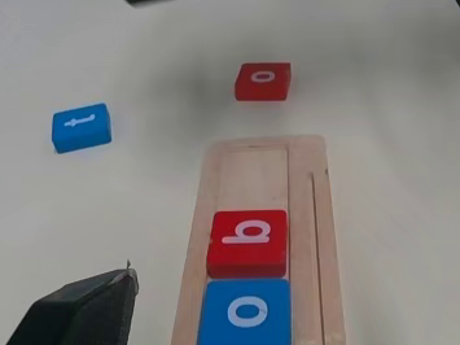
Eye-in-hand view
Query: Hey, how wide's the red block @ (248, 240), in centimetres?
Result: Somewhere near 2.9 centimetres.
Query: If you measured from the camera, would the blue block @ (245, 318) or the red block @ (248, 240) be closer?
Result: That would be the blue block.
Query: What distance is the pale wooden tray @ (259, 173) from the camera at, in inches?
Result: The camera is 9.1 inches from the pale wooden tray @ (259, 173).
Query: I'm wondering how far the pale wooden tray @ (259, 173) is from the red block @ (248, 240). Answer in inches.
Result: It's about 1.8 inches.
